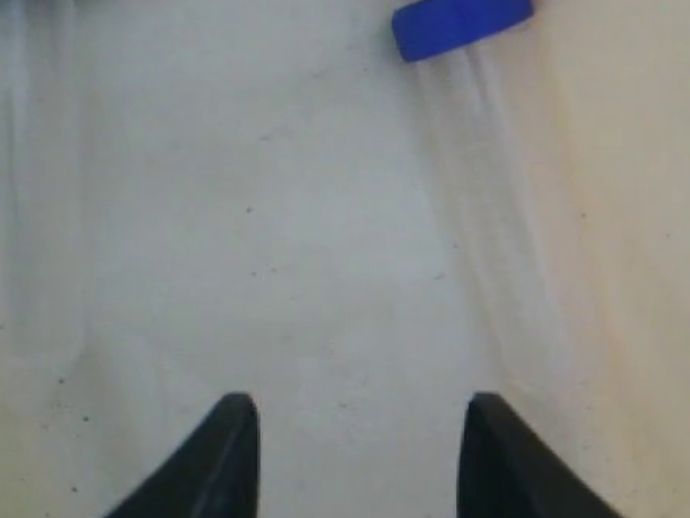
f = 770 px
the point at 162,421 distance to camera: 0.21 m.
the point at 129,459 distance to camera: 0.21 m.
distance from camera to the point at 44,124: 0.19 m.
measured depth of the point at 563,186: 0.20 m.
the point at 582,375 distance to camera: 0.22 m.
